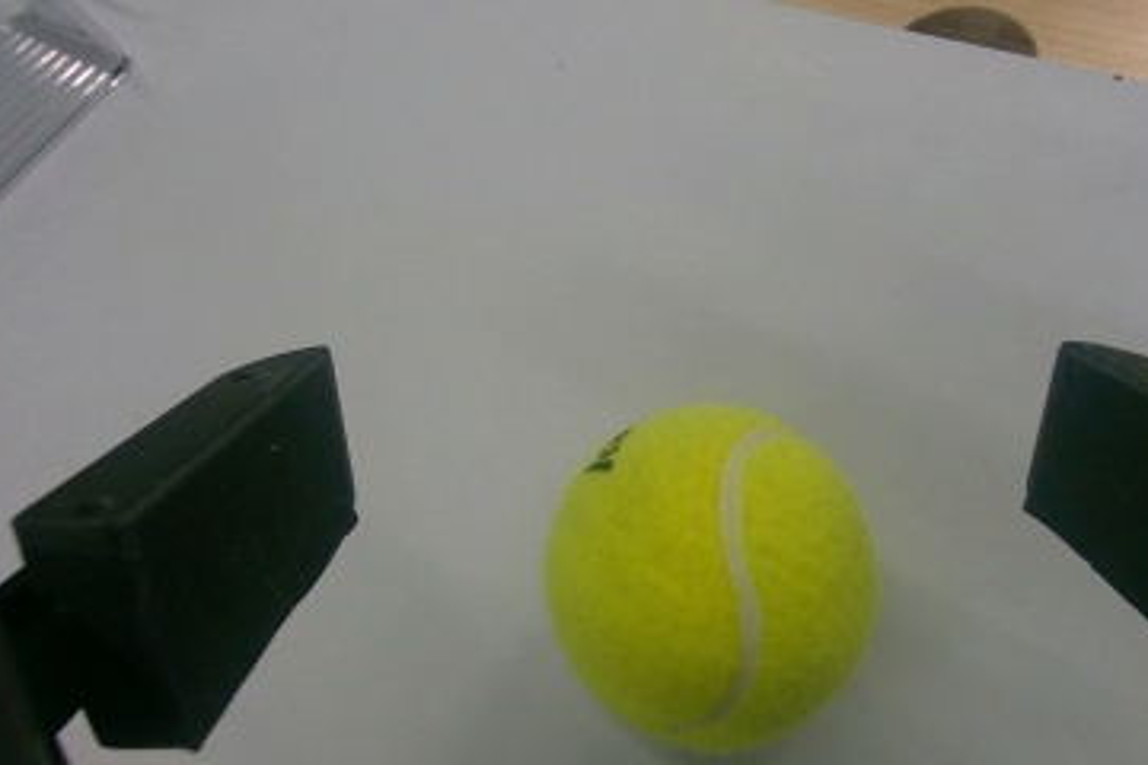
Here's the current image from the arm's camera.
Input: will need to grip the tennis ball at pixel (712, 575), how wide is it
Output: 5.9cm
